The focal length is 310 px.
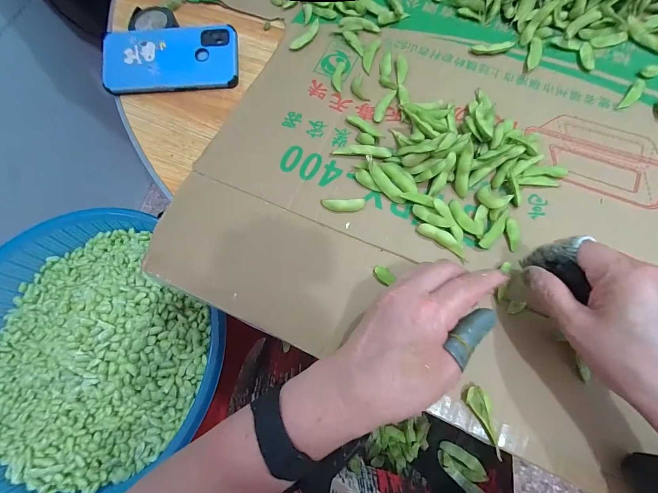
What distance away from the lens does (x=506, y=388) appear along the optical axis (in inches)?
9.92

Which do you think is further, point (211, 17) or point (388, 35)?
point (211, 17)

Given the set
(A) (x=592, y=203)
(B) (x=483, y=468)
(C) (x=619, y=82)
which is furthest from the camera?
(B) (x=483, y=468)

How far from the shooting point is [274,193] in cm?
32.1

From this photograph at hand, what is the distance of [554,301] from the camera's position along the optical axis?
22.0 cm

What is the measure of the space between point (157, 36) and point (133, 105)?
8.9 cm

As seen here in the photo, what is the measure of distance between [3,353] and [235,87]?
51.7 centimetres

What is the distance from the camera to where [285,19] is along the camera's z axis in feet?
1.329

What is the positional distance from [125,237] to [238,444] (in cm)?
42.0

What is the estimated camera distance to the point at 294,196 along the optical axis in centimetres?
32.1

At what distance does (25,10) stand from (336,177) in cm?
96.2

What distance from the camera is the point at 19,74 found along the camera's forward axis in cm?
74.2

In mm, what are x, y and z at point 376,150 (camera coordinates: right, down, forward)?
(50, -103, 325)

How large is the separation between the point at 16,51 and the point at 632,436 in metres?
1.242

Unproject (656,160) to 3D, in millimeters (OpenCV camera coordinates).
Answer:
(332, -87, 309)

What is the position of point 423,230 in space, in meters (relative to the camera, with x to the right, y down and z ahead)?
(0.092, -0.016, 0.296)

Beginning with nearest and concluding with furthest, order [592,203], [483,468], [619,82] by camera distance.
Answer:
[592,203] < [619,82] < [483,468]

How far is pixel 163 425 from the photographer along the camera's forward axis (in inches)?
15.74

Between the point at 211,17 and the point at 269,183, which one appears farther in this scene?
the point at 211,17

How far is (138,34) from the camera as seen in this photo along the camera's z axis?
37.5 centimetres

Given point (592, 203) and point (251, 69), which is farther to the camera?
point (251, 69)

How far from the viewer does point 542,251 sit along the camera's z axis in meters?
0.245

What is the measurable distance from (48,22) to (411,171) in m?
1.061
